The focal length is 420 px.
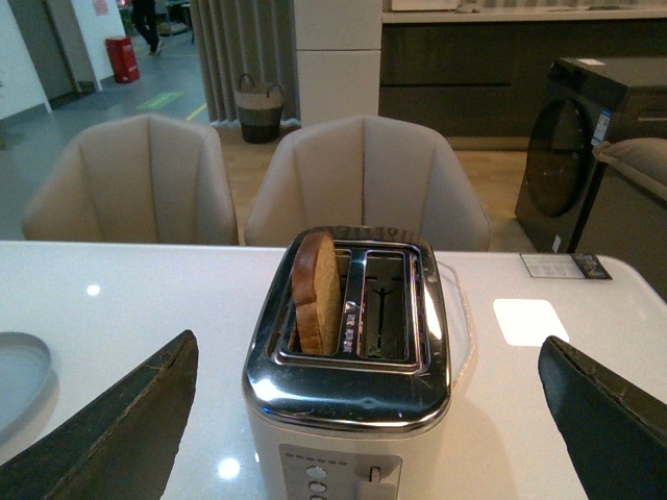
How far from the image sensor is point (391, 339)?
0.425 metres

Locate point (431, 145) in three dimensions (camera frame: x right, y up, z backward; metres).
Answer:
(0.209, 0.234, -0.882)

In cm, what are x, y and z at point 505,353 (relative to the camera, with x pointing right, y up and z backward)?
(23.3, -13.4, -55.9)

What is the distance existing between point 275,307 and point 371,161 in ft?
2.062

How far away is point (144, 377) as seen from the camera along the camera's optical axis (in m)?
0.080

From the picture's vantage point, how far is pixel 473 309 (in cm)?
63.5

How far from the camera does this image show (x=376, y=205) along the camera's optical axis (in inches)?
36.67

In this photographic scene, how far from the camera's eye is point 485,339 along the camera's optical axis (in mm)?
582

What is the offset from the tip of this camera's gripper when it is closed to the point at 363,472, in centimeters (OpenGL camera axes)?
(1.3, -12.9, -18.8)

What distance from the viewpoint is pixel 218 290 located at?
688 mm

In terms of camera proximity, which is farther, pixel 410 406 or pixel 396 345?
pixel 396 345

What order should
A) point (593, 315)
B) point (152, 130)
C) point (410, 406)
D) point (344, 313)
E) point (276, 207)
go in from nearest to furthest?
point (410, 406)
point (344, 313)
point (593, 315)
point (276, 207)
point (152, 130)

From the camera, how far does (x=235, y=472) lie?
42.5 centimetres

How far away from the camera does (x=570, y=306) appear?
0.641 meters

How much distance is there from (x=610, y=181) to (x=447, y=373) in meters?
1.632

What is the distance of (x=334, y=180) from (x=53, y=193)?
0.615 meters

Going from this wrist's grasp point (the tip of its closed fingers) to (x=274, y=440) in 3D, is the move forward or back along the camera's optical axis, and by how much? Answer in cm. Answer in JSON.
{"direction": "forward", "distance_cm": 18.5}

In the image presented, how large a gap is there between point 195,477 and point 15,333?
35.9cm

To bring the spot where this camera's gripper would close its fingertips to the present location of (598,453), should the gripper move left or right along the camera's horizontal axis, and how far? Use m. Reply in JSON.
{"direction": "right", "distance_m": 0.044}

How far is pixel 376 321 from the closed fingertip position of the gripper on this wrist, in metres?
0.357

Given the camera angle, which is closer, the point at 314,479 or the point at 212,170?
the point at 314,479

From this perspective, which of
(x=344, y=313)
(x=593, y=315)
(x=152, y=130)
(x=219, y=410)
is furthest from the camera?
(x=152, y=130)

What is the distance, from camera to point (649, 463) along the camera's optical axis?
7.0 cm

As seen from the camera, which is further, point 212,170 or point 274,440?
point 212,170

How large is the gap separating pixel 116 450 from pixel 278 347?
250 millimetres

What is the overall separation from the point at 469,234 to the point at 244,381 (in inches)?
25.49

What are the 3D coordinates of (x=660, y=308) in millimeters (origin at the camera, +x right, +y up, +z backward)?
(507, -84, -637)
